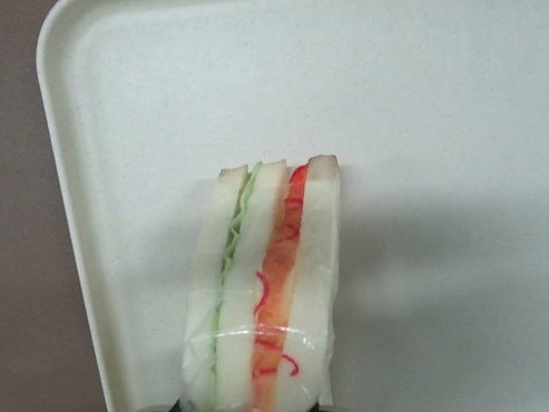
- Along the gripper frame's vertical axis, how far is the tray at (488, 197) from where the gripper points in m?
- 0.068 meters up
- Camera view: the tray at (488, 197) left or right of the gripper?
- Right
- Based on the hand-eye camera, up or down to aim at the sandwich at (261, 309)?
- Up
- Could you work out how far sideways the hand has to go to line up with the sandwich at (261, 309) in m?
- 0.003 meters to the right
